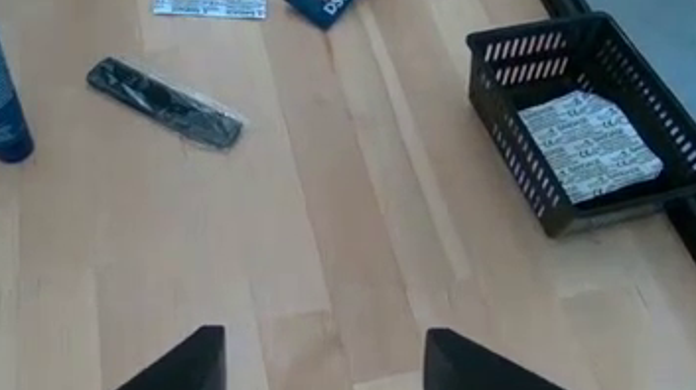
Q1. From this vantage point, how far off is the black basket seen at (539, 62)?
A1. It's about 46.8 centimetres away.

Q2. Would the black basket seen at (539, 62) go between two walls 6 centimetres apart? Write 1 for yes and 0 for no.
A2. 0

